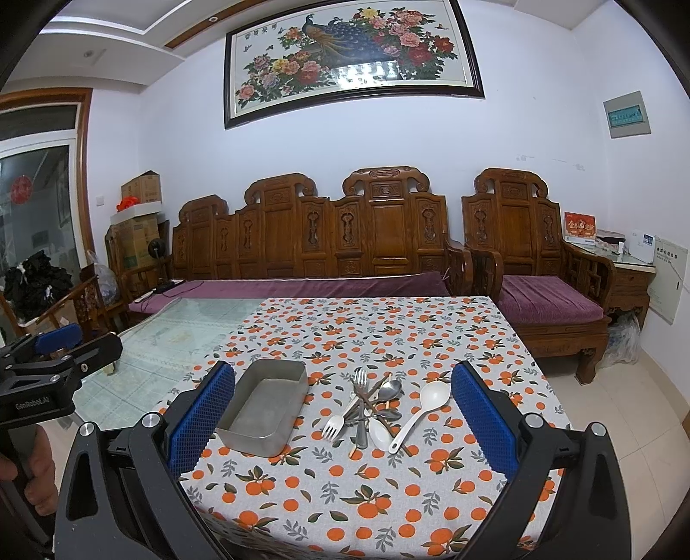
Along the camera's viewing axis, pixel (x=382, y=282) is 143.3 centimeters out.
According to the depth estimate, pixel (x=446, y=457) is 32.5 centimeters from the camera.
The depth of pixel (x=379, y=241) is 154.8 centimeters.
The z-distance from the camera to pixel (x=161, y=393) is 50.2 centimeters.
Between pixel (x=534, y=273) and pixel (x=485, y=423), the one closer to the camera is pixel (x=485, y=423).
